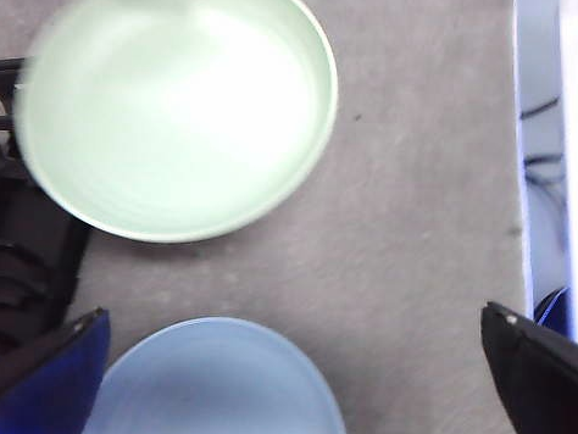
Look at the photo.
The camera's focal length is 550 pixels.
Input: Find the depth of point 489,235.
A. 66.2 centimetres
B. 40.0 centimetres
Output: B. 40.0 centimetres
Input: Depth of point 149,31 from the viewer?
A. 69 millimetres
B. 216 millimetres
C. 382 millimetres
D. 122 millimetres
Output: C. 382 millimetres
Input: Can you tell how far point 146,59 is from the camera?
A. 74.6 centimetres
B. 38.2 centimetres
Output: B. 38.2 centimetres
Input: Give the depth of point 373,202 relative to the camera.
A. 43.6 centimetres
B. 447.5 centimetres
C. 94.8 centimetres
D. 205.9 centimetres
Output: A. 43.6 centimetres
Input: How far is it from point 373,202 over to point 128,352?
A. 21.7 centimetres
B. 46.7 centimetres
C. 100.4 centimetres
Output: A. 21.7 centimetres
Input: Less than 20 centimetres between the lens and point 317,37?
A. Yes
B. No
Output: B. No
